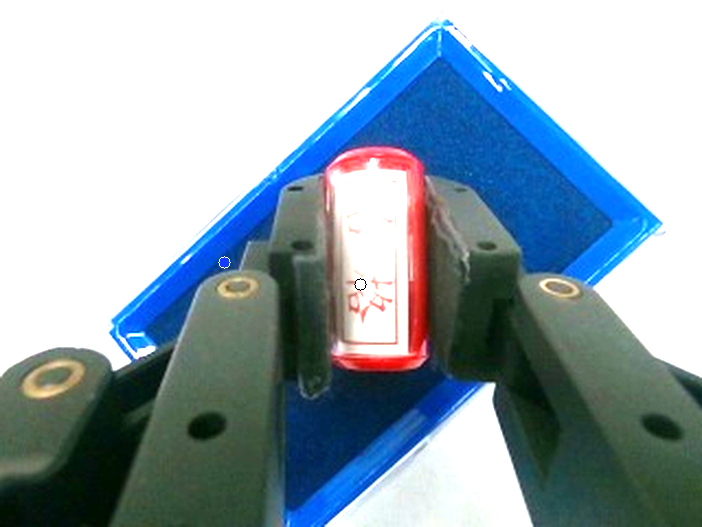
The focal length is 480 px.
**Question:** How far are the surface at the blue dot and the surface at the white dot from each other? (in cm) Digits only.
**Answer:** 5.3

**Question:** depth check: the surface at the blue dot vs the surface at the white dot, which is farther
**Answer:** surface at the blue dot

